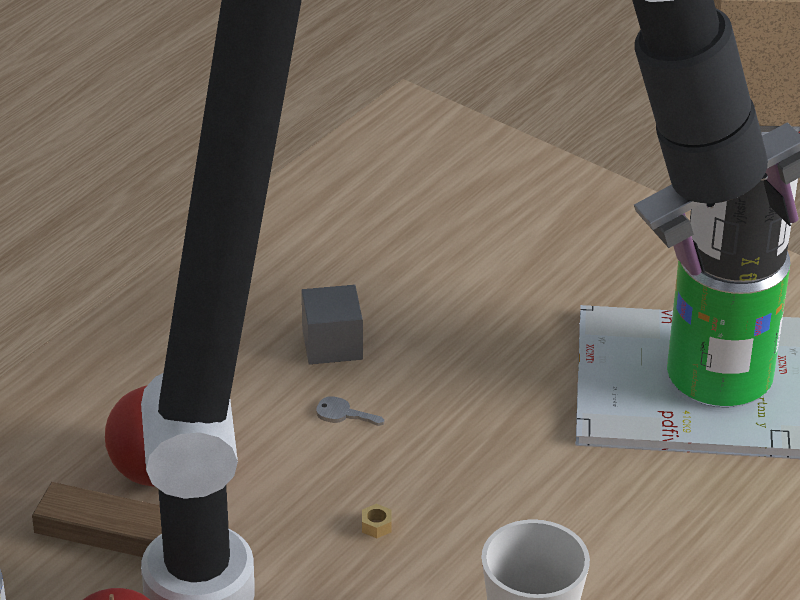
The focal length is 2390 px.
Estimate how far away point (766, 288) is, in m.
1.576
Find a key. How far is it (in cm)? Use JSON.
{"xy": [343, 411], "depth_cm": 164.5}
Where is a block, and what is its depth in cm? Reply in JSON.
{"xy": [97, 519], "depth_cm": 154.3}
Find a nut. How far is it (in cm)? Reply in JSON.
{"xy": [376, 515], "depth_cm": 156.8}
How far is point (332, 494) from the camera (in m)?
1.589
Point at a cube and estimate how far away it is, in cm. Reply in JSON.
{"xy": [332, 324], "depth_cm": 166.6}
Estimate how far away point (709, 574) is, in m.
1.536
